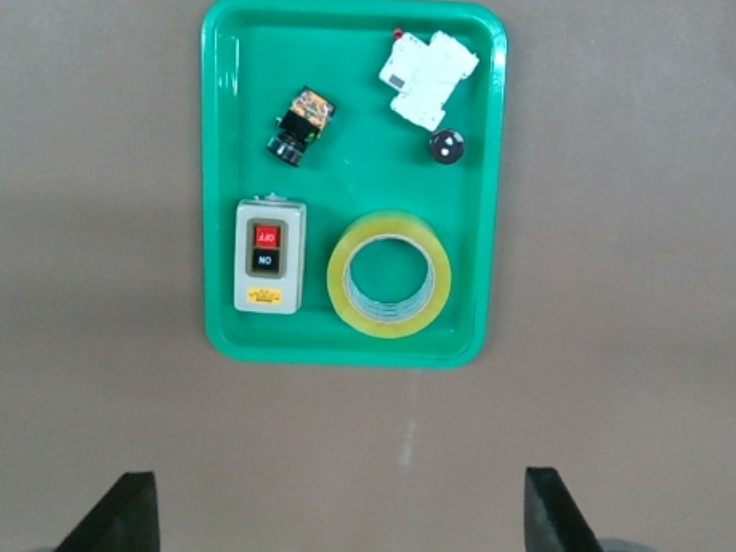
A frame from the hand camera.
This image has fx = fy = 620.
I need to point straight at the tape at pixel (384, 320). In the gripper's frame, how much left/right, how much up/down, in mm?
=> 10 right, 40 down
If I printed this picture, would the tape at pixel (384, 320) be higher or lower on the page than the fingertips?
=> higher
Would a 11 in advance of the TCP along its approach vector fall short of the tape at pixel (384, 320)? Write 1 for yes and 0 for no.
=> 1
